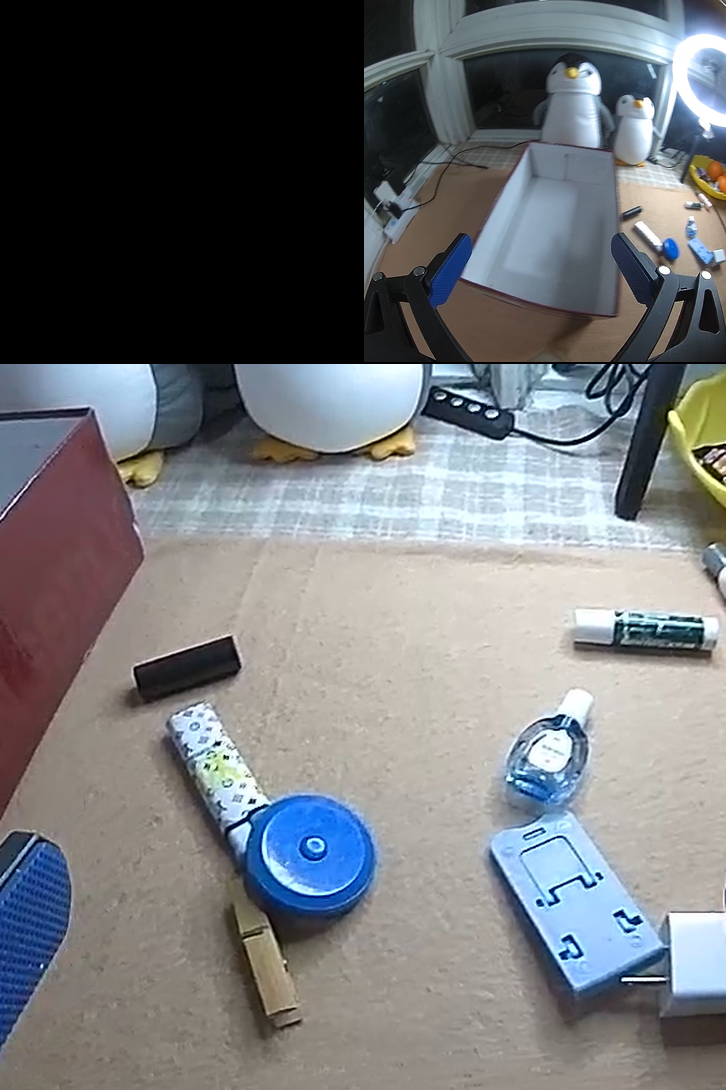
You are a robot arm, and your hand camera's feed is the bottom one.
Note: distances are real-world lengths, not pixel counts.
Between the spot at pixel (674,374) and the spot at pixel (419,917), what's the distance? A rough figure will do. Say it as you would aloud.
Twelve inches
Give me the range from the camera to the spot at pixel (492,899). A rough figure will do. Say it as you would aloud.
Twelve inches
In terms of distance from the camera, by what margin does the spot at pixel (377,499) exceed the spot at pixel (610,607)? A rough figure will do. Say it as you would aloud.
Three inches
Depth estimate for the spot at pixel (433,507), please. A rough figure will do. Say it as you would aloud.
Seventeen inches
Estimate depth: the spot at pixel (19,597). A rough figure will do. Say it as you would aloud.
Thirteen inches
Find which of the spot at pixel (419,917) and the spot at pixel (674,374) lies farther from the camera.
The spot at pixel (674,374)
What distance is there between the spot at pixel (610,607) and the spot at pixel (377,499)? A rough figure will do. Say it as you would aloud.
Six inches
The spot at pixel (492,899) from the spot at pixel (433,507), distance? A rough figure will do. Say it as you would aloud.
Ten inches
